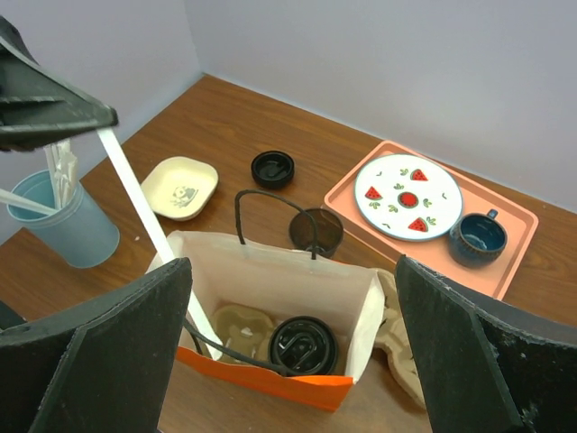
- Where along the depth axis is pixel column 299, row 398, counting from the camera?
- Roughly 18.0 inches from the viewpoint.
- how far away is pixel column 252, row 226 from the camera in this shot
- It's about 27.3 inches away.
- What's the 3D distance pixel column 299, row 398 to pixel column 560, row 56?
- That's roughly 24.3 inches.
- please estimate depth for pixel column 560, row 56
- Depth: 20.6 inches.
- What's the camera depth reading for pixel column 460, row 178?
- Maybe 28.1 inches.
